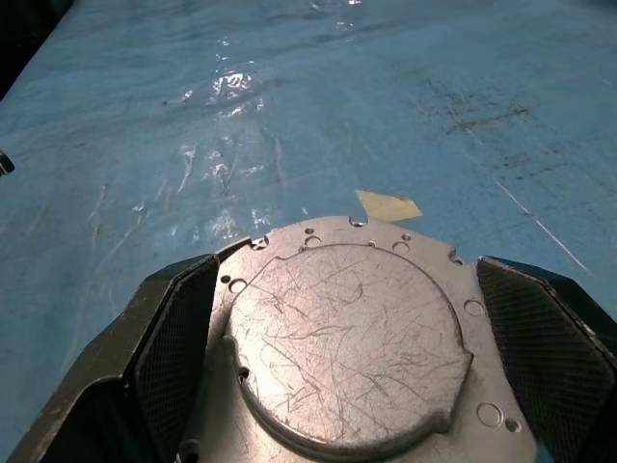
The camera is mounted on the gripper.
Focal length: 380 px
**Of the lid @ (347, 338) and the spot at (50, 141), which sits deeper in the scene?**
the spot at (50, 141)

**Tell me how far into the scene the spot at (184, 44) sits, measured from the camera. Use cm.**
about 41.4 centimetres

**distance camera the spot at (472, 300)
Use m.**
about 0.098 metres

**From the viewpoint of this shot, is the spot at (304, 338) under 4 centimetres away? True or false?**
false

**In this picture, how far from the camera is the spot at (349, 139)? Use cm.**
about 24.0 centimetres

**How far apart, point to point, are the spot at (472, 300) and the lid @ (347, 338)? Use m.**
about 0.036 metres

